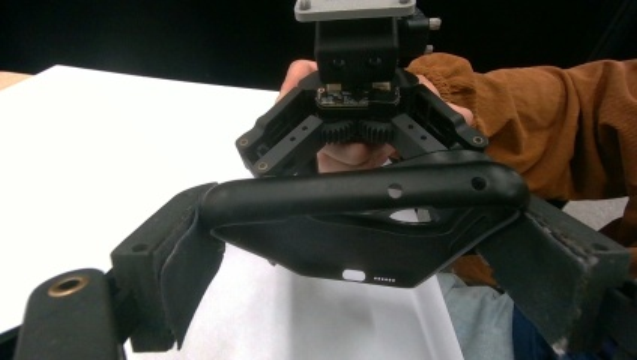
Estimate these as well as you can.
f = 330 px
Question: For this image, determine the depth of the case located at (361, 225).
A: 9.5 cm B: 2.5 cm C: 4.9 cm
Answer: A: 9.5 cm

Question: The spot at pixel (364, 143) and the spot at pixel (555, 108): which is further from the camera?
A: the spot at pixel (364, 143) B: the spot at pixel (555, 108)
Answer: B: the spot at pixel (555, 108)

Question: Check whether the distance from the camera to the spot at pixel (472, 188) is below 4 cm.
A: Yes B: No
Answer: B: No

